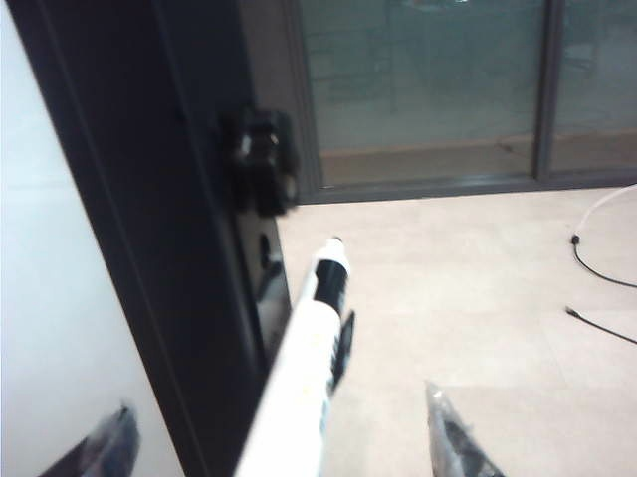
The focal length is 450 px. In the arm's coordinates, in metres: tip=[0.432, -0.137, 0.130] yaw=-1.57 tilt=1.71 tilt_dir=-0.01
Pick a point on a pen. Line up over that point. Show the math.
Pen: pixel (301, 377)
Where the gripper would land: (281, 412)
Offset right in the image ≈ 0.004 m
Offset up in the image ≈ 0.007 m
Image right, in the arm's axes = (cos(yaw), sin(yaw)) = (cos(-1.57), sin(-1.57)) = (0.001, -1.000)
Image up, in the arm's axes = (-sin(yaw), cos(yaw)) = (1.000, 0.001)
Move = offset right · image right + offset up · image up = 0.004 · (0.001, -1.000) + 0.007 · (1.000, 0.001) = (0.007, -0.004) m
New position = tip + move = (0.432, -0.137) + (0.007, -0.004) = (0.439, -0.141) m
Length of the move = √(0.007² + (-0.004)²) = 0.008 m
Lined up to begin with (within 0.02 m)? 0.008 < 0.02, so yes
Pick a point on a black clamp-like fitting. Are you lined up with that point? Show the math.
Black clamp-like fitting: pixel (261, 160)
Where the gripper would land: (281, 412)
Offset right in the image ≈ 0.002 m
Offset up in the image ≈ 0.014 m
Image right, in the arm's axes = (cos(yaw), sin(yaw)) = (cos(-1.57), sin(-1.57)) = (0.001, -1.000)
Image up, in the arm's axes = (-sin(yaw), cos(yaw)) = (1.000, 0.001)
Move = offset right · image right + offset up · image up = 0.002 · (0.001, -1.000) + 0.014 · (1.000, 0.001) = (0.014, -0.002) m
New position = tip + move = (0.432, -0.137) + (0.014, -0.002) = (0.446, -0.139) m
Length of the move = √(0.014² + (-0.002)²) = 0.014 m
Lined up (within 0.02 m)? 0.014 < 0.02, so yes
